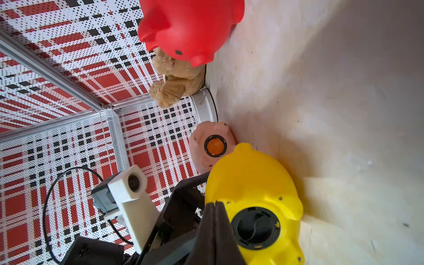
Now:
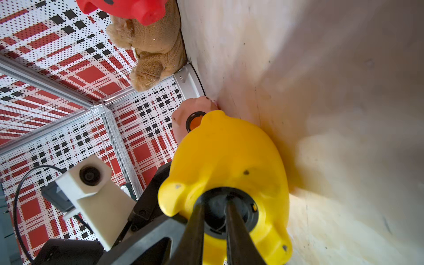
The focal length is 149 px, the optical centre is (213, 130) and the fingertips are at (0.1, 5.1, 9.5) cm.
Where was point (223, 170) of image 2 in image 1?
[259, 194]
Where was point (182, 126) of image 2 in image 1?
[200, 145]
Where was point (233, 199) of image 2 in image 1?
[263, 217]
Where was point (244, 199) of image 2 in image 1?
[271, 218]
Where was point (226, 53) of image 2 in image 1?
[256, 100]
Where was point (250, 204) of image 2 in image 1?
[275, 222]
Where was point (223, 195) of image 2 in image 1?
[254, 212]
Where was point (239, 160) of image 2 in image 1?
[273, 188]
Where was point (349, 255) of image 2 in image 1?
out of view
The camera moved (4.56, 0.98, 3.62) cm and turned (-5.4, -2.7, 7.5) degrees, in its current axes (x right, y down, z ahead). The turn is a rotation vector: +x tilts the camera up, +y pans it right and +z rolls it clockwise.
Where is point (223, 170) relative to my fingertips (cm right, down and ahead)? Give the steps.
Same point in image 1: (259, 194)
Lens distortion: small
Without the rotation = (259, 194) rotated by (5.4, 2.7, -7.5) degrees = (272, 172)
Disparity in x = 272 - 223 = 49 px
Pixels from centre = 272 - 213 = 59 px
Depth = (focal length * move right - pixels from centre * move ahead) / disparity = (149 * 4.56 - 59 * 3.62) / 49 = (679.44 - 213.58) / 49 = 465.86 / 49 = 9.5 cm
Right of the camera: about 0.7 cm
Down from the camera: about 2.4 cm
From the fingertips = (right, down, depth) - fingertips = (0.7, 2.4, 9.5) - (0.1, 5.1, 9.5) = (0.6, -2.7, 0.0) cm
Between the fingers? no
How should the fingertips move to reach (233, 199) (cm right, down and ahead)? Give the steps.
Same point in image 1: (263, 217)
Lens distortion: small
Without the rotation = (263, 217) rotated by (5.4, 2.7, -7.5) degrees = (278, 193)
Disparity in x = 278 - 233 = 45 px
Pixels from centre = 278 - 213 = 65 px
Depth = (focal length * move right - pixels from centre * move ahead) / disparity = (149 * 4.56 - 65 * 3.62) / 45 = (679.44 - 235.3) / 45 = 444.14 / 45 = 9.9 cm
Right of the camera: about 1.3 cm
Down from the camera: about 4.3 cm
From the fingertips = (right, down, depth) - fingertips = (1.3, 4.3, 9.9) - (0.1, 5.1, 9.5) = (1.2, -0.8, 0.4) cm
Between the fingers? maybe
